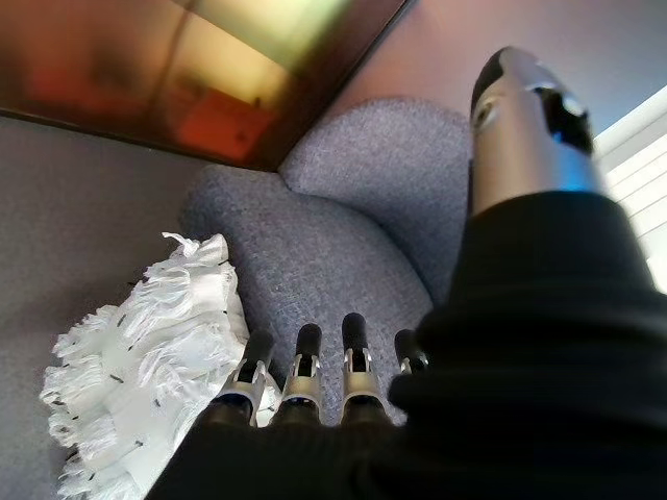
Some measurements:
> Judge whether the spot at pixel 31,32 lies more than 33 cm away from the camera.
Yes.
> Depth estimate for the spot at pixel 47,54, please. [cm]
~72.7 cm.
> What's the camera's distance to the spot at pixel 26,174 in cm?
~72.7 cm.
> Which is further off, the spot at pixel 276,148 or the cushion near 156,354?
The spot at pixel 276,148.
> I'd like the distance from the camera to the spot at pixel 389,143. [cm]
~77.5 cm.
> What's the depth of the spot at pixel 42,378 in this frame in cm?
~54.6 cm.
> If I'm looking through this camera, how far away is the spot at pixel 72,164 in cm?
~81.6 cm.
